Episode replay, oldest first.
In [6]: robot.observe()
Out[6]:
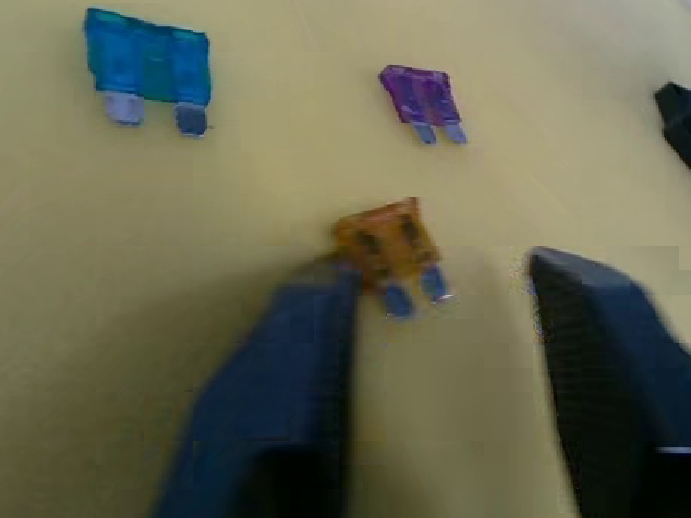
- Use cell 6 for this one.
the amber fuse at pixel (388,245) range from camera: 10.0 centimetres
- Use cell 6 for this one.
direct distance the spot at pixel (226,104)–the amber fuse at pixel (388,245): 4.0 centimetres
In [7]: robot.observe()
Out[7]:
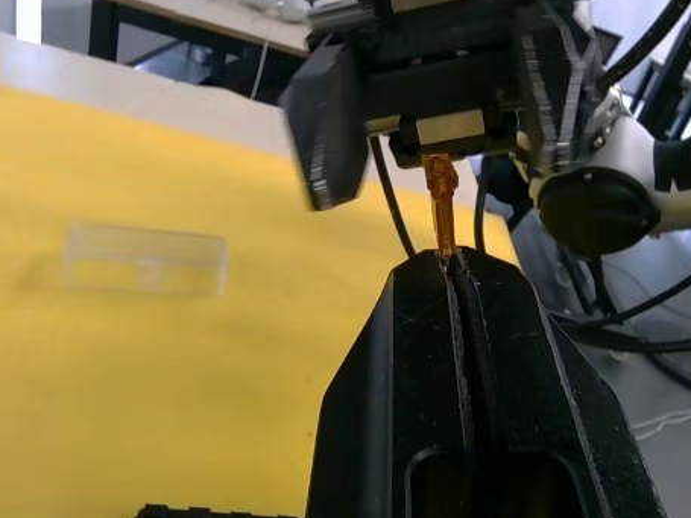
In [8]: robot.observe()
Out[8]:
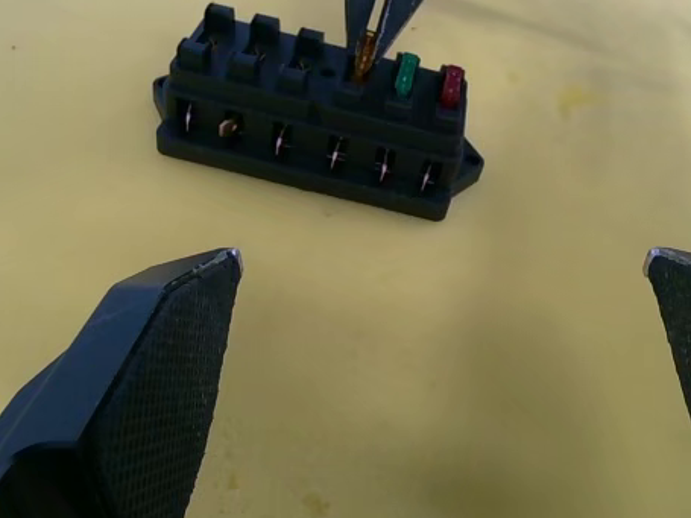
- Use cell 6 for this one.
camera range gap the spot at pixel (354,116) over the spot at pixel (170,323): 4.0 centimetres
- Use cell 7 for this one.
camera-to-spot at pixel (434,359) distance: 6.6 centimetres
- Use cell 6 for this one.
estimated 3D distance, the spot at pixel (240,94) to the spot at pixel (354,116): 2.5 centimetres
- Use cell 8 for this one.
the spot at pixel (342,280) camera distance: 17.6 centimetres
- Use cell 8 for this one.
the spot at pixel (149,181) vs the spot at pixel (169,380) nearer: the spot at pixel (169,380)
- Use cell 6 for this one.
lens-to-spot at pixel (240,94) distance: 11.3 centimetres
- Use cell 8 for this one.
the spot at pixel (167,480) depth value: 7.5 centimetres
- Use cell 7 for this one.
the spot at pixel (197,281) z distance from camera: 39.0 centimetres
